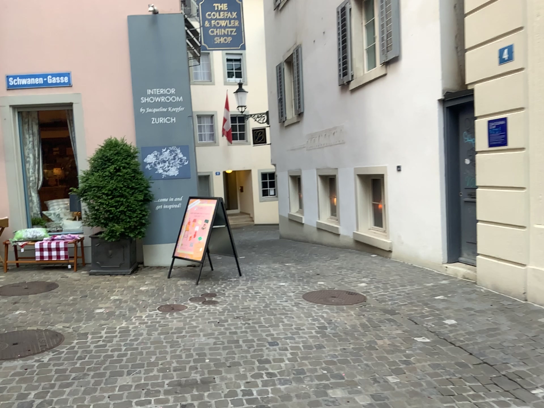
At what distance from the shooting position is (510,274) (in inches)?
181

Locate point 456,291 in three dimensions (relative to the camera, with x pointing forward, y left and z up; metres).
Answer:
(4.95, -2.06, -0.95)

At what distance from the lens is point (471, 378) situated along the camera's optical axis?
296 centimetres

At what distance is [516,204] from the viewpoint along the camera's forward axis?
4523 mm

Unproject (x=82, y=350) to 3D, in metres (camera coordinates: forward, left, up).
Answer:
(3.39, 1.38, -1.10)

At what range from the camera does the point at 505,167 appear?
4.76 metres

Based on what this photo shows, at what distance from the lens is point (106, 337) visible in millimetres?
3666

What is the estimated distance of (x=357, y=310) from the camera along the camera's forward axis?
4418 mm

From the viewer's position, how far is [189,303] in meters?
4.64

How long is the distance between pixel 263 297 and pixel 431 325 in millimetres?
1750

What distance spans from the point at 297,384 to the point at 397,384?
2.07 feet

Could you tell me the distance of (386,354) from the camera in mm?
3320

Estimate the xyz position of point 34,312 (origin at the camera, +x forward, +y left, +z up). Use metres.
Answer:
(4.41, 2.27, -1.05)

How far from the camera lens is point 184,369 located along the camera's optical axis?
3062 mm

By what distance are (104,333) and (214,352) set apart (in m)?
1.05
